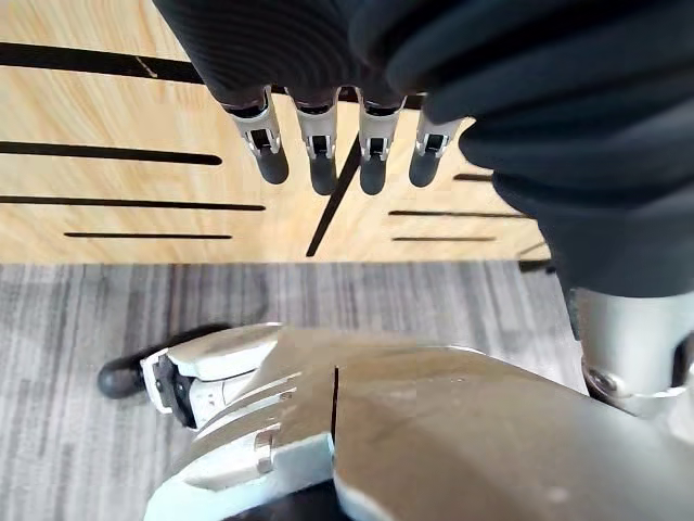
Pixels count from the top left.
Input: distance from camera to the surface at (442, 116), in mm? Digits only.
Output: 66
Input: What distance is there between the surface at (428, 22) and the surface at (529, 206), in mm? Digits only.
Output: 41
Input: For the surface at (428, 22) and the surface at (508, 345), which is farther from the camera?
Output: surface at (508, 345)
